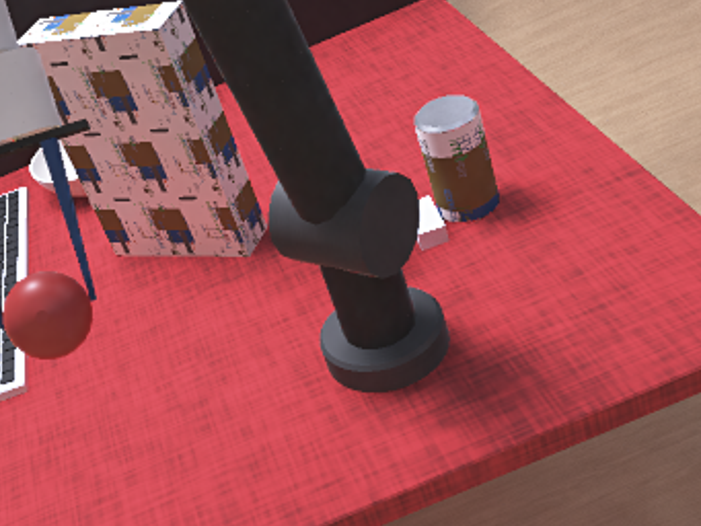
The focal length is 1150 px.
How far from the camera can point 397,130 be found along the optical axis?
4.655 ft

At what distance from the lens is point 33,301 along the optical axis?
0.725 metres

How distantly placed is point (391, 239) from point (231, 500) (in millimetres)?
268

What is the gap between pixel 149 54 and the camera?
3.755 ft

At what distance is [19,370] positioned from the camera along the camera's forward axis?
3.974 feet

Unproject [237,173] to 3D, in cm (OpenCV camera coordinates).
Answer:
(-12.4, -9.9, 126.3)

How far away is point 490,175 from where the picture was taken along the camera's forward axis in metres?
1.213

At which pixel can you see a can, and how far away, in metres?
[457,159], 1.181 metres

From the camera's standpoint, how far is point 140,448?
3.563 ft

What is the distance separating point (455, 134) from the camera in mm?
1164

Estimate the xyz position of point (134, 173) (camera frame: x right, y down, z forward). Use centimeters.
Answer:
(-24.0, -10.0, 126.4)

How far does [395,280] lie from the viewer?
3.388 ft

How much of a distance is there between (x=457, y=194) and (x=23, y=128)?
0.575 meters
